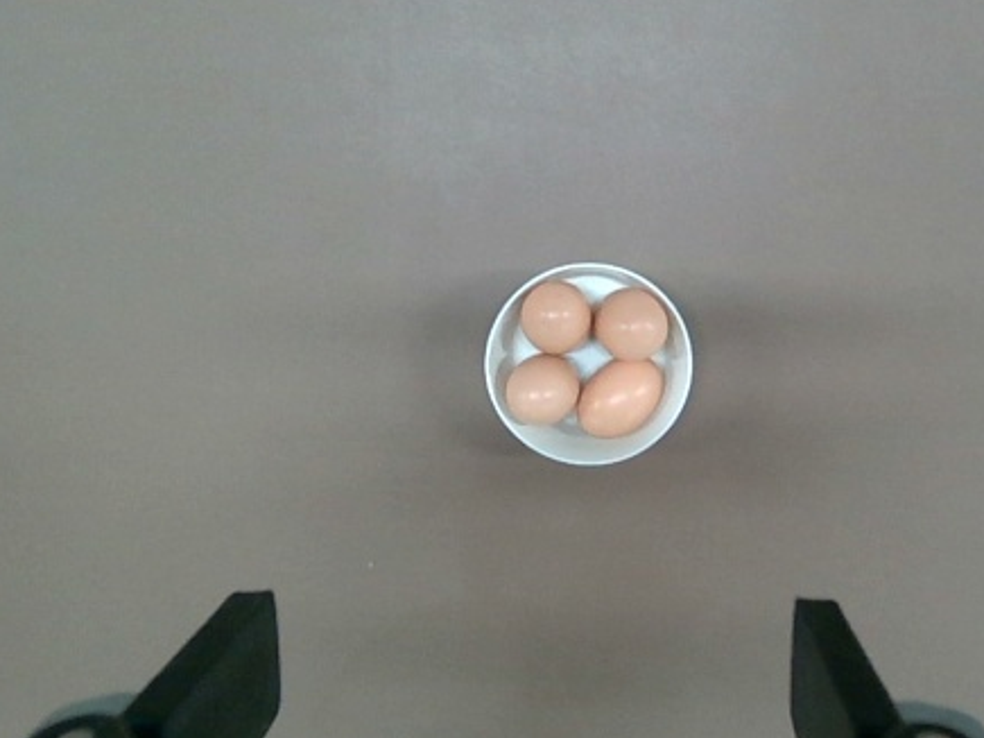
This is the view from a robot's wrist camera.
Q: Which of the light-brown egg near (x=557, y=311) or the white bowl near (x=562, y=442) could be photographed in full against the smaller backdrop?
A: The light-brown egg.
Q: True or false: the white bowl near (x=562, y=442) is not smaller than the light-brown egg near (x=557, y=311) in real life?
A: True.
